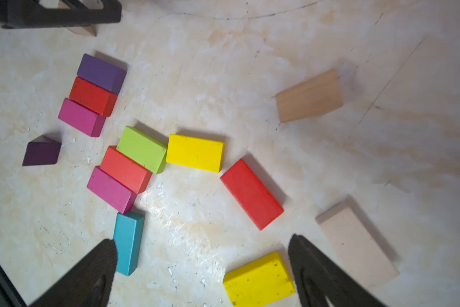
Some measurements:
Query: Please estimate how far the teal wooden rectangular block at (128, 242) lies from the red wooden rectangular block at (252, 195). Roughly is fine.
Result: 6 in
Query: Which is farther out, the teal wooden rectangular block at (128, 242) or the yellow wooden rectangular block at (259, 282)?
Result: the teal wooden rectangular block
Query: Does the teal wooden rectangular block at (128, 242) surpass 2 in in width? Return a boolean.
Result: false
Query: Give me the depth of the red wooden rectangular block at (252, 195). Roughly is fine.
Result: 7 in
